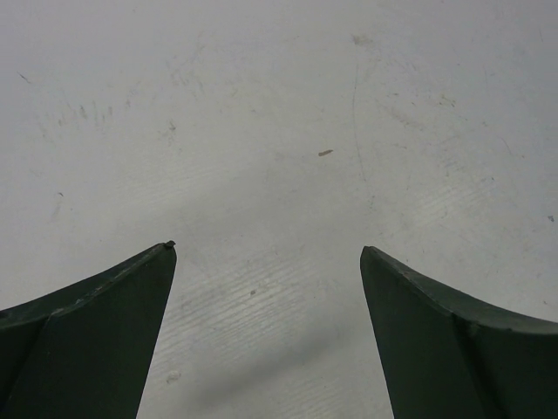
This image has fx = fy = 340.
depth excess of pixel (48, 24) over pixel (133, 283)	19.3 centimetres
depth excess of pixel (149, 109) over pixel (475, 326)	21.4 centimetres
depth excess of pixel (471, 243) over pixel (436, 326)	17.7 centimetres
